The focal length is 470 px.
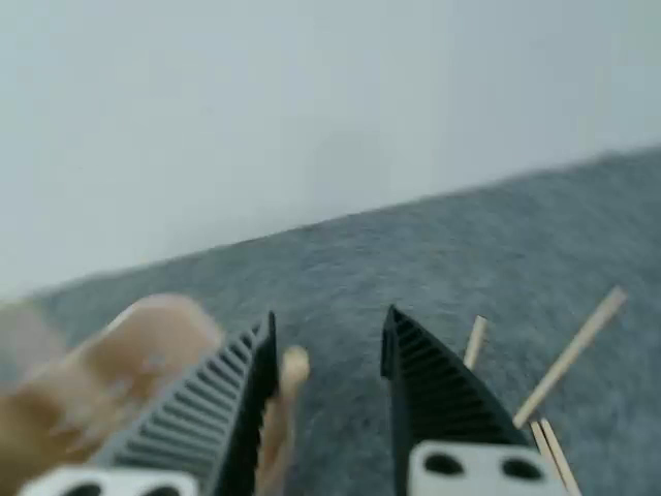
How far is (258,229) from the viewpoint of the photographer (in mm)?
425

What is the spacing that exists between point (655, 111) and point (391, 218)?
1.025 ft

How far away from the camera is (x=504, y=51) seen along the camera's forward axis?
38.7cm

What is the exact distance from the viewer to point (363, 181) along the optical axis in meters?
0.43

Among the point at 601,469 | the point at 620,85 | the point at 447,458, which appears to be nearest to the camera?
the point at 447,458

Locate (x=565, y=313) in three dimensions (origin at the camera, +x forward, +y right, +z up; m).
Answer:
(0.297, 0.152, -0.042)

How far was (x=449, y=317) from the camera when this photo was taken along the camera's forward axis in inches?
11.90

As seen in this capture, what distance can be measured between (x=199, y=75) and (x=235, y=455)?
0.976ft

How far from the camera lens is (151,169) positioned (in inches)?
14.20

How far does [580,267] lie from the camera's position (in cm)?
32.0

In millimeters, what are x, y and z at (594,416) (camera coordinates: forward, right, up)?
(254, 145, -92)

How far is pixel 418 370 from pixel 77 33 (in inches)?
11.76

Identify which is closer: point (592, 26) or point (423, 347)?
point (423, 347)

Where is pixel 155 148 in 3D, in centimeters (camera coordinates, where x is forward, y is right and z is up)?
(35.1, -12.8, 7.5)

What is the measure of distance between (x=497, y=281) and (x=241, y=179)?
216 mm

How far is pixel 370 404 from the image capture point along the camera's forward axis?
26.8cm

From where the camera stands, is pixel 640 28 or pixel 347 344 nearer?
pixel 347 344

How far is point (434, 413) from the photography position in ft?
0.29

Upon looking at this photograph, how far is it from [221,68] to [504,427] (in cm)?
31.0

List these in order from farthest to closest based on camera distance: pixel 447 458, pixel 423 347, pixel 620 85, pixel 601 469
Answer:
pixel 620 85
pixel 601 469
pixel 423 347
pixel 447 458

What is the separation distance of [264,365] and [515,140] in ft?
1.34

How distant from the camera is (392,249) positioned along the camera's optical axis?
13.56 inches

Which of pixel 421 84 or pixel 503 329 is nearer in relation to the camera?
pixel 503 329
